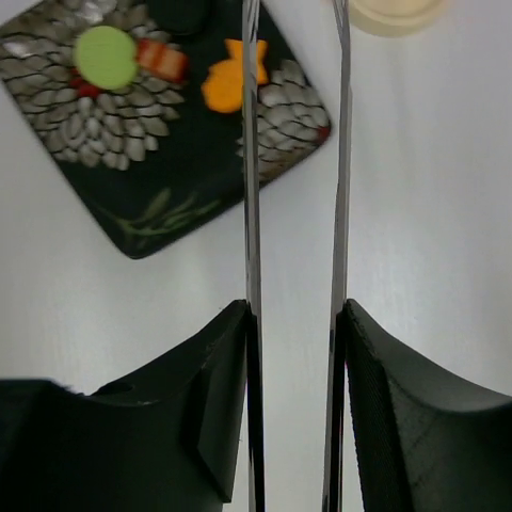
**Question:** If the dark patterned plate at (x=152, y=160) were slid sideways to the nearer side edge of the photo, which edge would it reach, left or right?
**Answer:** Left

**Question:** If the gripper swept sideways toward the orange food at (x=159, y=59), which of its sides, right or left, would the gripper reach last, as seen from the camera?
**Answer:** Left

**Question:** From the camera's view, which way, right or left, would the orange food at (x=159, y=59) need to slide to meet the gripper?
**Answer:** Right

